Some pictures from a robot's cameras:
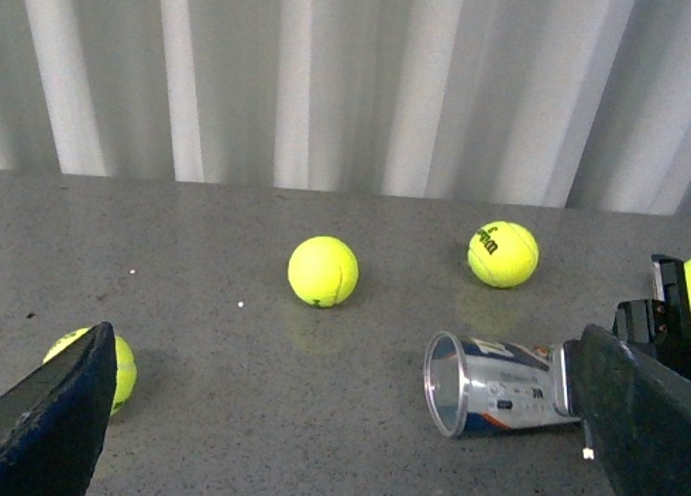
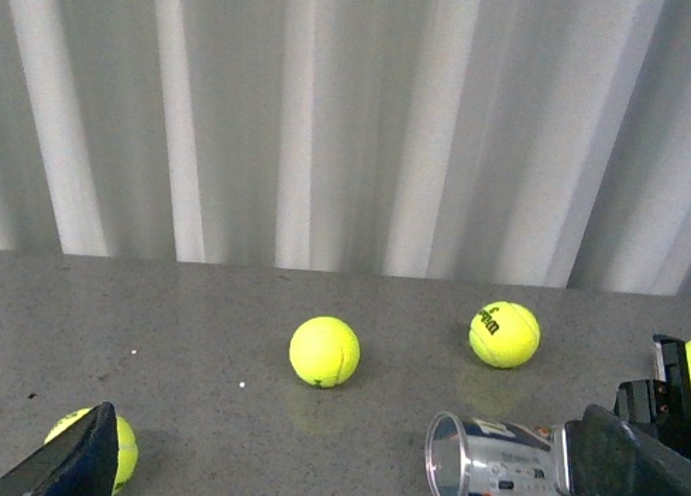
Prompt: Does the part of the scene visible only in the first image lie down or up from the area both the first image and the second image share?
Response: down

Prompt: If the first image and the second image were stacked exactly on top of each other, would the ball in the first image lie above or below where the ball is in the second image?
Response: above

